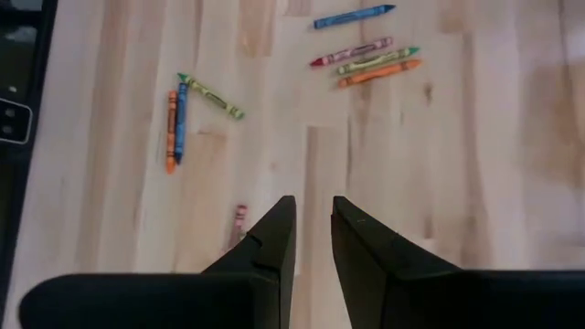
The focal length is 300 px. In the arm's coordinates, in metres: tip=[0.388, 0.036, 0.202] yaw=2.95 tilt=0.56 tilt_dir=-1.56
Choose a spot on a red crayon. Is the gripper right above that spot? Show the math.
Red crayon: pixel (239, 217)
Going straight down, the gripper lands at: (325, 218)
Error right in the picture ≈ -0.089 m
Error up in the picture ≈ 0.000 m
Picture right, in the arm's axes = (cos(yaw), sin(yaw)) = (cos(2.95), sin(2.95)) = (-0.982, 0.190)
Picture up, in the arm's axes = (-sin(yaw), cos(yaw)) = (-0.190, -0.982)
Move = error right · picture right + error up · picture up = -0.089 · (-0.982, 0.190) + 0.000 · (-0.190, -0.982) = (0.087, -0.017) m
Goal = tip + move = (0.388, 0.036) + (0.087, -0.017) = (0.475, 0.019) m
Length of the move = √(0.087² + (-0.017)²) = 0.089 m
Lined up (within 0.02 m)? 0.089 ≥ 0.02, so no
